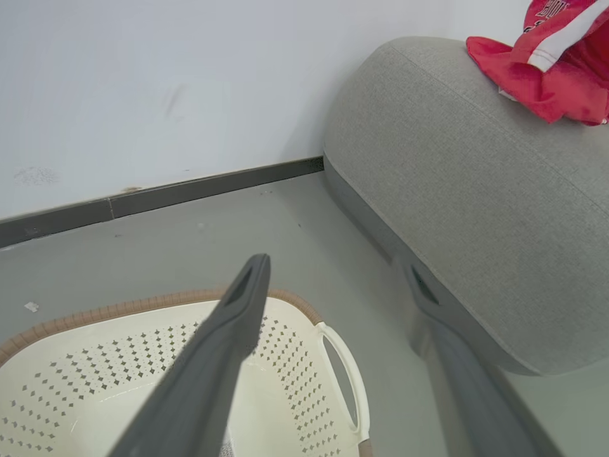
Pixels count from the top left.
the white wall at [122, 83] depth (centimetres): 38
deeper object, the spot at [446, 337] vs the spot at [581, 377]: spot at [581, 377]
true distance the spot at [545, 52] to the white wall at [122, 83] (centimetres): 48
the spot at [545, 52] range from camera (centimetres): 30
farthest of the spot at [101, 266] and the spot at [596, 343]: spot at [101, 266]
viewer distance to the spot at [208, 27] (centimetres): 37
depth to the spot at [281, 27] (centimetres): 42
